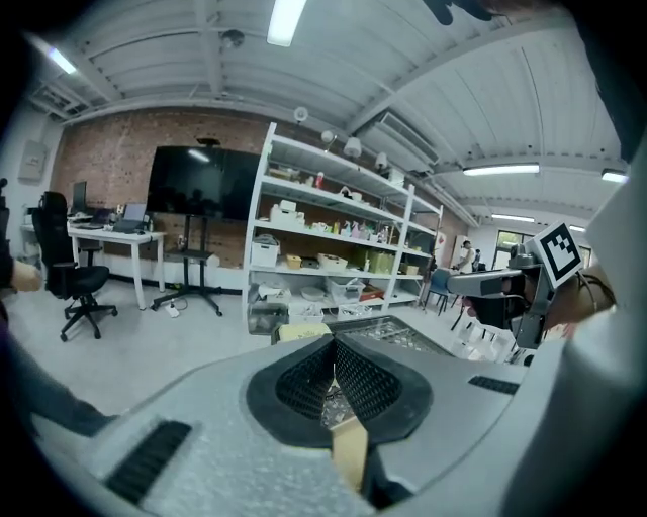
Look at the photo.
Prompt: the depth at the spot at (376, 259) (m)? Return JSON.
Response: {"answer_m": 1.945}

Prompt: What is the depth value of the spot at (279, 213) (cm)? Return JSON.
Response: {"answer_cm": 133.1}

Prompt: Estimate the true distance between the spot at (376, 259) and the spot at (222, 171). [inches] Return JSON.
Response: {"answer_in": 79.0}

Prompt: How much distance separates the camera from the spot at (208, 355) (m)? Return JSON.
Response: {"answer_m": 0.858}

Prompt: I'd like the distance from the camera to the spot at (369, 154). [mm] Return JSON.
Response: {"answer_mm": 2177}

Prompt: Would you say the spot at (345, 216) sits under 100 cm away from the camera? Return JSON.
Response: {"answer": false}

